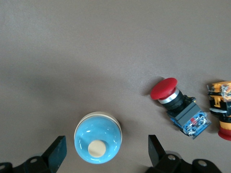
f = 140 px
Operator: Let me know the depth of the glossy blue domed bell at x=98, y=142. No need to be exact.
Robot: roughly 16 cm
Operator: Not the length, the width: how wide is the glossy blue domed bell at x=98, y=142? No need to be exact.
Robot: roughly 6 cm
